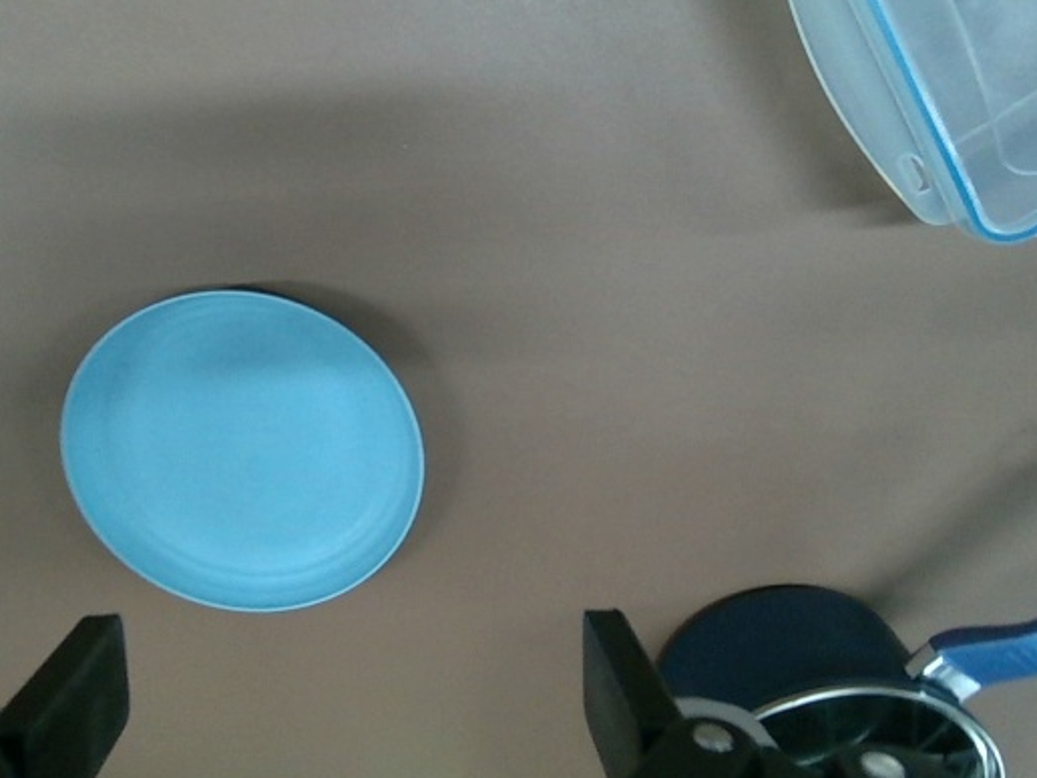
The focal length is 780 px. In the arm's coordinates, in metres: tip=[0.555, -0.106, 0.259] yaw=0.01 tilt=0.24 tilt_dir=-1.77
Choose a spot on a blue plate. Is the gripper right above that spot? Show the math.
Blue plate: pixel (244, 451)
Spot straight below the gripper: (408, 279)
Gap right in the picture ≈ -0.095 m
Gap up in the picture ≈ -0.101 m
Picture right, in the arm's axes = (cos(yaw), sin(yaw)) = (cos(0.01), sin(0.01)) = (1.000, 0.010)
Picture up, in the arm's axes = (-sin(yaw), cos(yaw)) = (-0.010, 1.000)
Move = gap right × picture right + gap up × picture up = -0.095 × (1.000, 0.010) + (-0.101) × (-0.010, 1.000) = (-0.094, -0.102) m
New position = tip + move = (0.555, -0.106) + (-0.094, -0.102) = (0.461, -0.208) m
Distance to move = √((-0.094)² + (-0.102)²) = 0.139 m
Lined up (within 0.02 m)? 0.139 ≥ 0.02, so no
